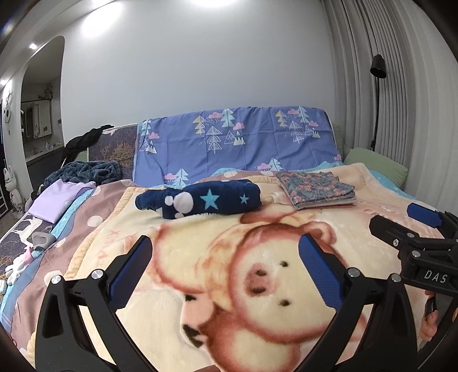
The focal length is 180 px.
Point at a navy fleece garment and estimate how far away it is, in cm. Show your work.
Pixel: (213, 197)
Opposite edges: (196, 183), (199, 213)
Span in the image = √((199 - 196)² + (213 - 183)²) = 30 px
True span ≈ 8.7 cm
Distance from the camera = focal length · true span / span in the image = 180 · 8.7 / 30 = 52.2 cm
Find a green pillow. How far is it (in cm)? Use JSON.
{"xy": [375, 162], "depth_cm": 87.5}
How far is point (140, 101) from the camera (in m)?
1.154
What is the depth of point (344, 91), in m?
1.204
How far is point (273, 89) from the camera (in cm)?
123.7
